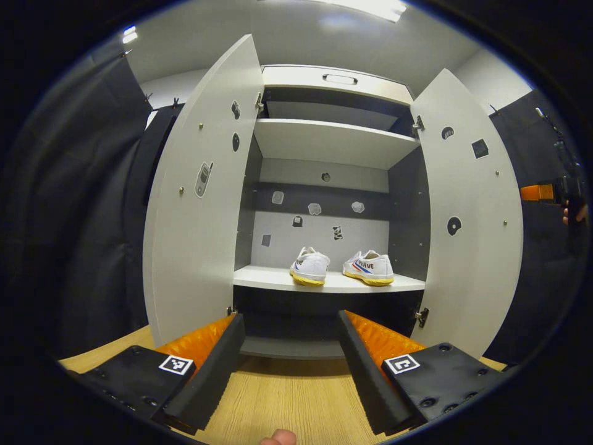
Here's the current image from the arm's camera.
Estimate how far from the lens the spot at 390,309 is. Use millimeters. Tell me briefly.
The estimated depth of the spot at 390,309 from the camera is 520 mm.
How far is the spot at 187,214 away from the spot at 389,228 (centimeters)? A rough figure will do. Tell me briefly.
Measured in 3D, the distance from the spot at 187,214 to the spot at 389,228 is 62 cm.
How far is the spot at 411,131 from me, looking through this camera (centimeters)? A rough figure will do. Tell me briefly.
In camera coordinates, the spot at 411,131 has a depth of 46 cm.
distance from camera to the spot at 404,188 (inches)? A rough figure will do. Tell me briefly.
The spot at 404,188 lies at roughly 21 in from the camera.
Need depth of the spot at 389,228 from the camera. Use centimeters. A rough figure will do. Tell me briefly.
The range from the camera to the spot at 389,228 is 63 cm.
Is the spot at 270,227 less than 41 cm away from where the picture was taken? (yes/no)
no
